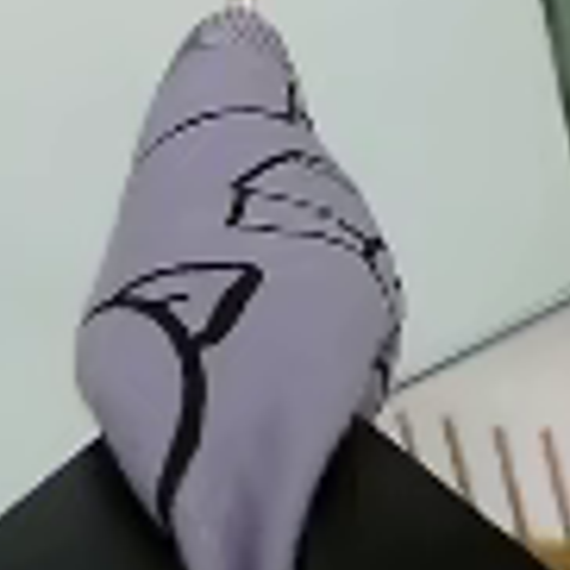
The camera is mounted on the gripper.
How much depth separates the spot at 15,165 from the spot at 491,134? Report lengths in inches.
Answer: Roughly 9.9 inches.
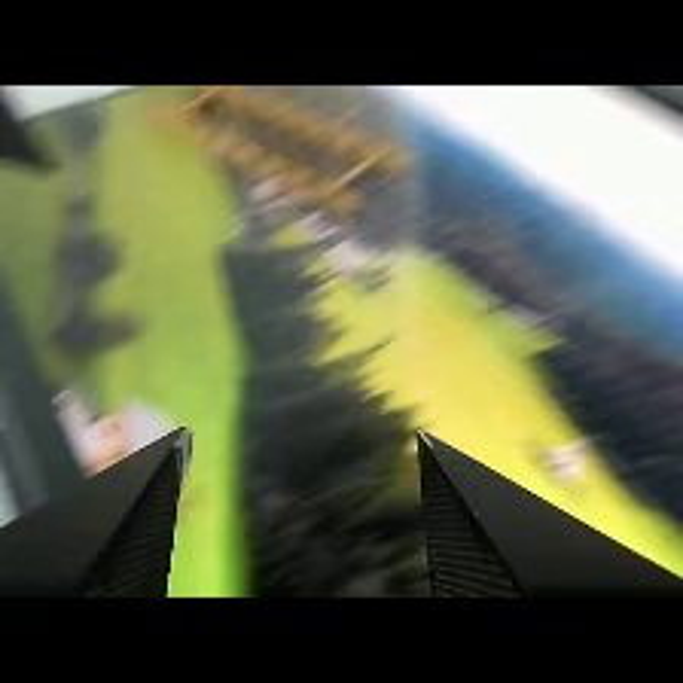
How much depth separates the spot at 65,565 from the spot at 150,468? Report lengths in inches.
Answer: Roughly 1.5 inches.
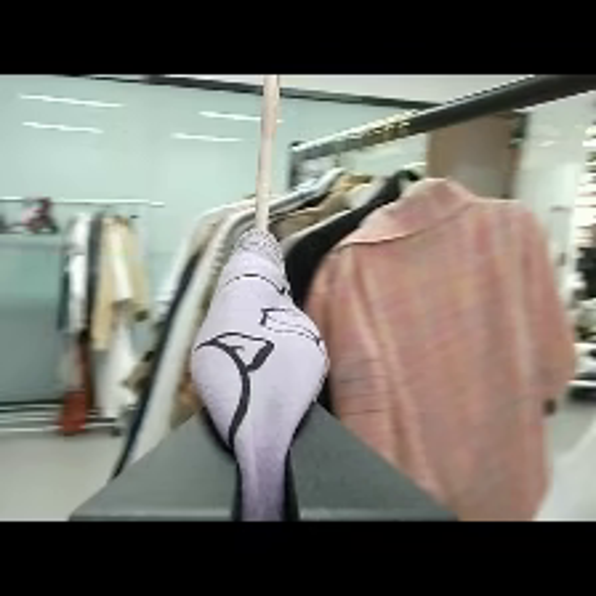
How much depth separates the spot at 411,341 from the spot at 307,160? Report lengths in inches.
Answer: Roughly 13.8 inches.
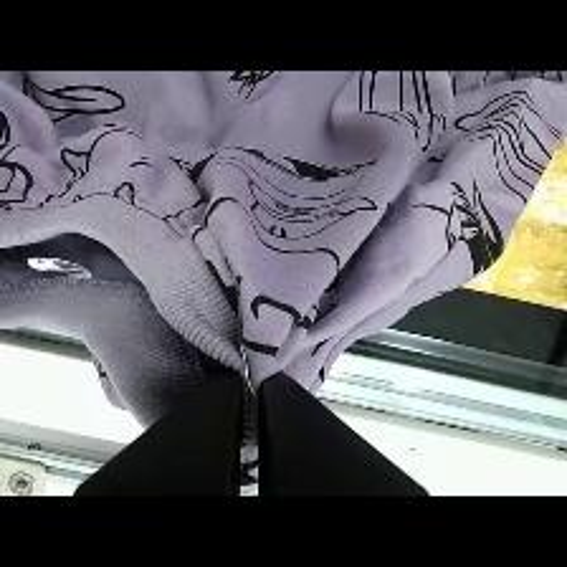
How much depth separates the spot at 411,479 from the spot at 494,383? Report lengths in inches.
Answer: Roughly 12.4 inches.
